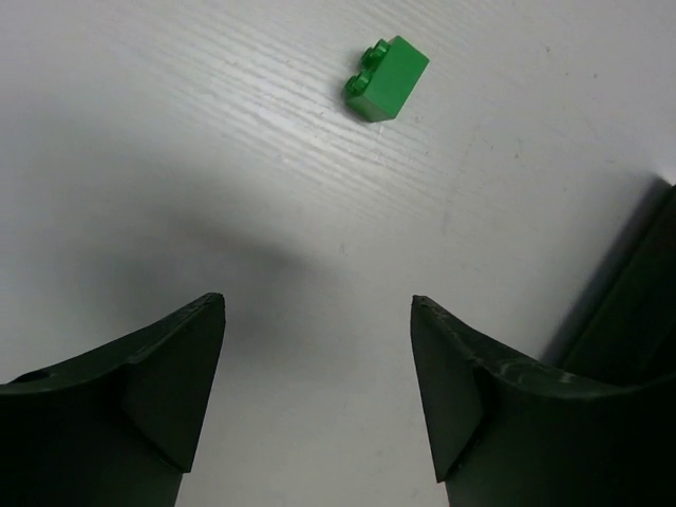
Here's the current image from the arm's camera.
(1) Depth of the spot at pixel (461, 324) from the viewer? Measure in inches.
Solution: About 4.4 inches.
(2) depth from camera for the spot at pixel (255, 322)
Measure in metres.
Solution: About 0.236 metres.
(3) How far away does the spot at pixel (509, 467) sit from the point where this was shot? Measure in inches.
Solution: About 2.7 inches.
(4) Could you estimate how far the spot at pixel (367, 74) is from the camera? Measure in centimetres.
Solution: About 19.3 centimetres.
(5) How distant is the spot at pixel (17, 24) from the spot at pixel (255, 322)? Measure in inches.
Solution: About 6.9 inches.
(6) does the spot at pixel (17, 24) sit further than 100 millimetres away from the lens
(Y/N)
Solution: Y.
